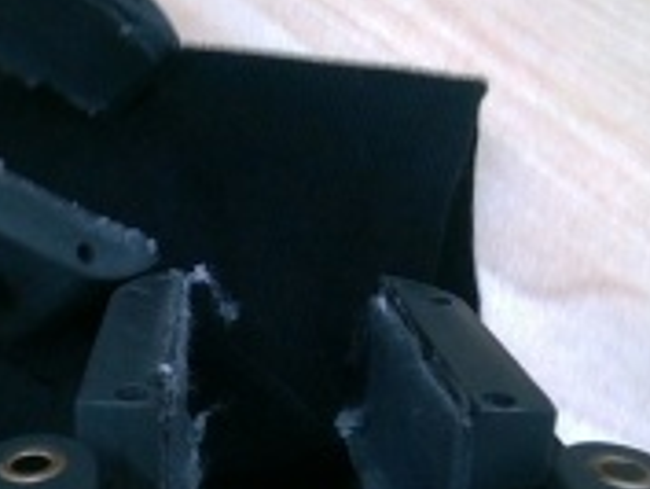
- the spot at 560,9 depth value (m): 0.173
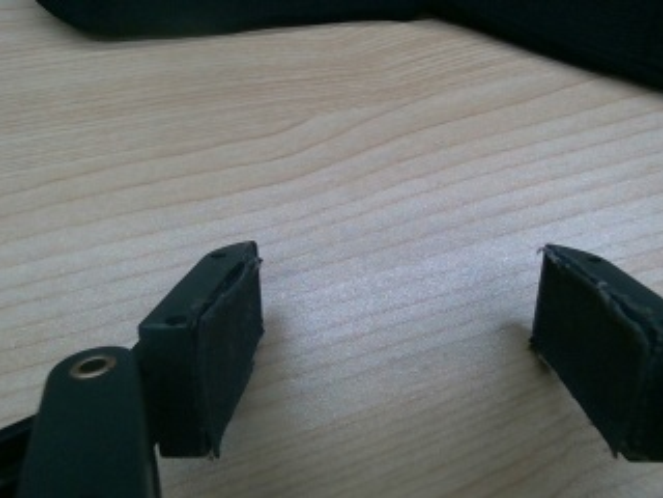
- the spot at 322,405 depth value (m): 0.099
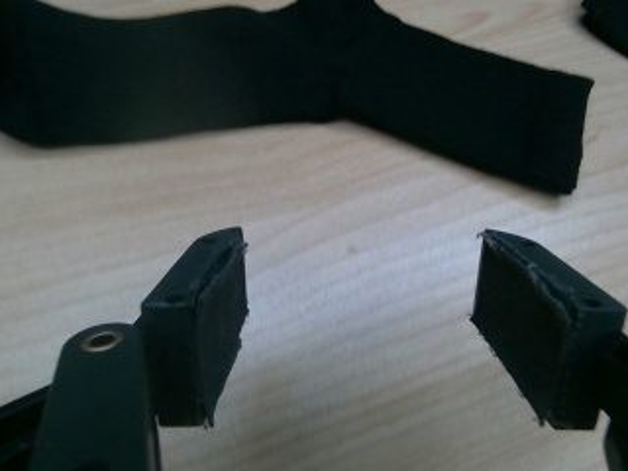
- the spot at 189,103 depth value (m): 0.180
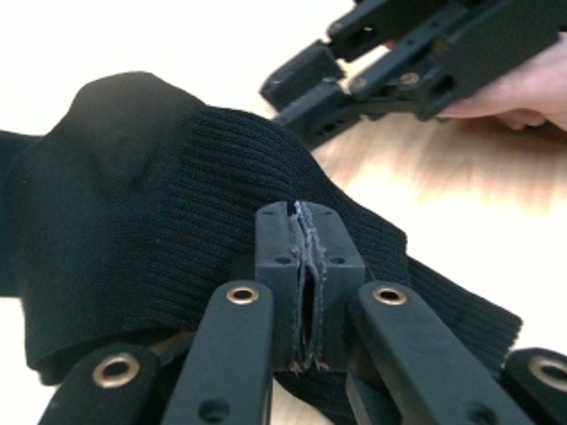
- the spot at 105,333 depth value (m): 0.096
